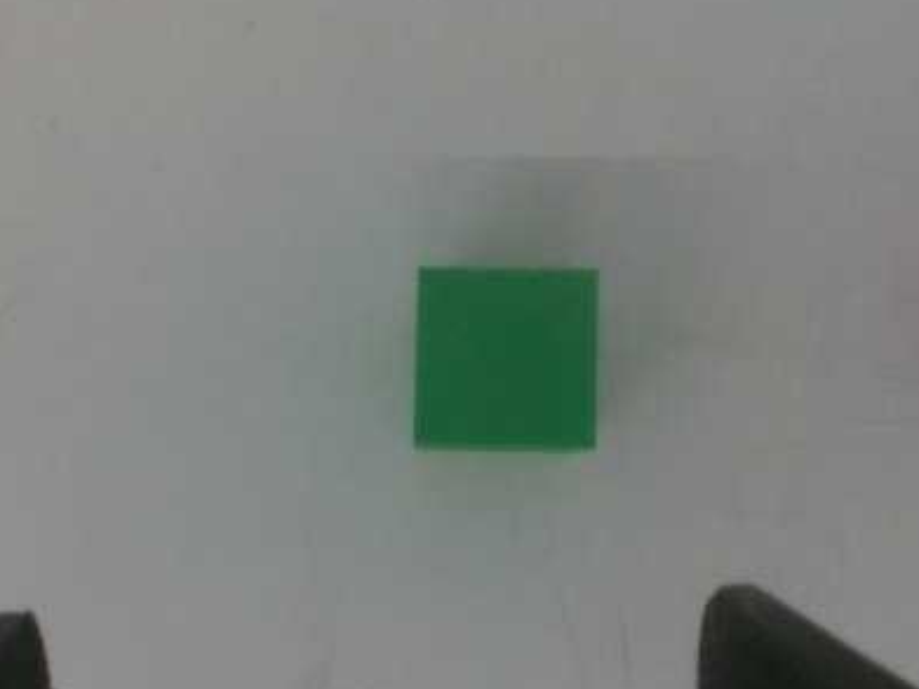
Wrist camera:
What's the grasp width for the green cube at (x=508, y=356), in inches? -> It measures about 1.9 in.
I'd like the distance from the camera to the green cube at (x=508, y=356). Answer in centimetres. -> Close to 28.4 cm.
